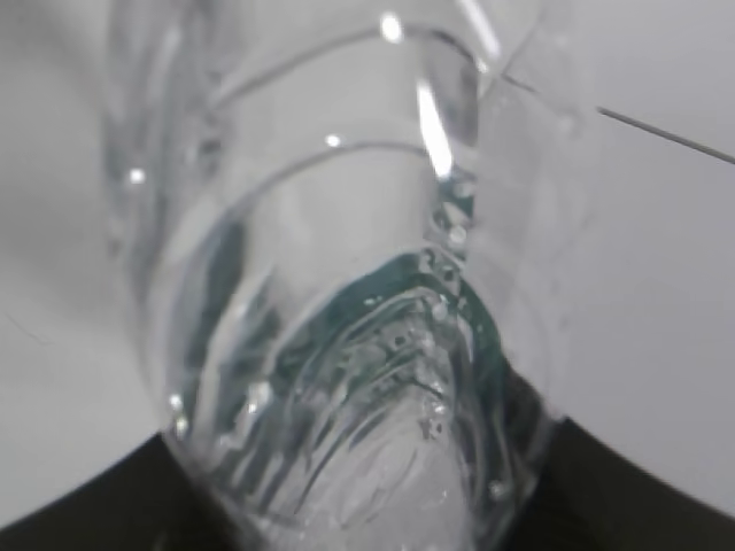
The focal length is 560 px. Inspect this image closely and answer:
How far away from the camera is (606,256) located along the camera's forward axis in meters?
0.384

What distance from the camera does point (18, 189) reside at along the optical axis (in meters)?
0.244

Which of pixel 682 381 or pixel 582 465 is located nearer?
pixel 582 465

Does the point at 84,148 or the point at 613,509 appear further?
the point at 84,148

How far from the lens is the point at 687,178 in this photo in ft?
1.236

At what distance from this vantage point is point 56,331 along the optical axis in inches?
11.55

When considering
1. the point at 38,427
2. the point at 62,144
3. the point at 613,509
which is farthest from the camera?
the point at 38,427

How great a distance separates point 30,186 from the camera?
0.811 feet

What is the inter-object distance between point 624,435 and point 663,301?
92 millimetres

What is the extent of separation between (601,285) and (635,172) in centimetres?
8.0

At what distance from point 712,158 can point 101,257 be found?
379mm

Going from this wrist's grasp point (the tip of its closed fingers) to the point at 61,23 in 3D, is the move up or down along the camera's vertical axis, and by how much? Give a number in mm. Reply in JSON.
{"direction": "up", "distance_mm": 118}

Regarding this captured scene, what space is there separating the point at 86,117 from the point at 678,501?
0.265 meters

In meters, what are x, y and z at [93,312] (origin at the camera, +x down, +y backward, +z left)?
(0.031, -0.307, 0.149)

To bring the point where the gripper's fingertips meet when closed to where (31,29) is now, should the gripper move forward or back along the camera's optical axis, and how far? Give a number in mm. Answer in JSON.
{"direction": "forward", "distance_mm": 99}

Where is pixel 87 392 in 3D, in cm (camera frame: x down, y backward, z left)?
(8.0, -33.0, 16.4)

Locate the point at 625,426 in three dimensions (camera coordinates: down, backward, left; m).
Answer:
(0.113, -0.372, -0.167)

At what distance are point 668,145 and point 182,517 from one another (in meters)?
0.400

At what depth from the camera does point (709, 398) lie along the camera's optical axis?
1.189 ft

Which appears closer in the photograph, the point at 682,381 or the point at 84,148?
the point at 84,148

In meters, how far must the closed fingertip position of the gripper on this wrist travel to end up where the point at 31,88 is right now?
0.198

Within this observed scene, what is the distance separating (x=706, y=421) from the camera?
361 millimetres

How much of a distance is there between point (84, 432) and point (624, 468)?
0.349 meters

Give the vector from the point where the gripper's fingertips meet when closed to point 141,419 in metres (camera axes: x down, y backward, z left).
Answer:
(0.085, -0.259, 0.152)

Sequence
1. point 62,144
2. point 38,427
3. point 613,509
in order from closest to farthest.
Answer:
point 613,509
point 62,144
point 38,427

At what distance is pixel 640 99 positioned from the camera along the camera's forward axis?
0.387 meters

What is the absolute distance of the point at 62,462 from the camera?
341 mm
